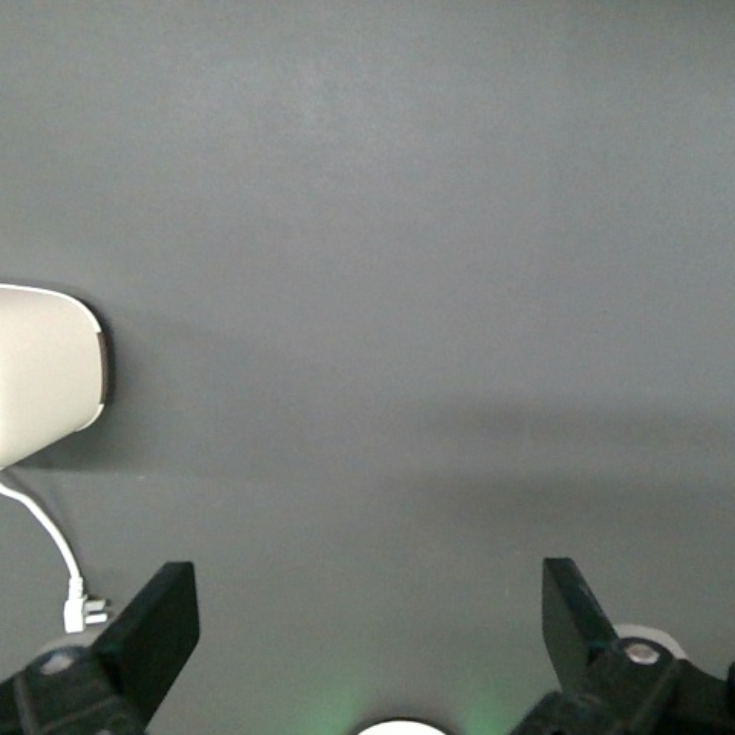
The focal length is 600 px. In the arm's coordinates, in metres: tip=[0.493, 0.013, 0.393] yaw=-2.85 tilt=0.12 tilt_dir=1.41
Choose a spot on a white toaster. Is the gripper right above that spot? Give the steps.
White toaster: pixel (6, 383)
Spot straight below the gripper: (420, 356)
Offset right in the picture ≈ -0.290 m
Offset up in the picture ≈ 0.010 m, after correcting for the viewing angle (in raw pixels, the point is below the landing spot)
Picture right, in the arm's axes = (cos(yaw), sin(yaw)) = (cos(-2.85), sin(-2.85)) = (-0.958, -0.287)
Picture up, in the arm's axes = (-sin(yaw), cos(yaw)) = (0.287, -0.958)
Move = offset right × picture right + offset up × picture up = -0.290 × (-0.958, -0.287) + 0.010 × (0.287, -0.958) = (0.281, 0.074) m
New position = tip + move = (0.493, 0.013) + (0.281, 0.074) = (0.774, 0.087) m
Distance to move = √(0.281² + 0.074²) = 0.291 m
Lined up (within 0.02 m)? 0.291 ≥ 0.02, so no
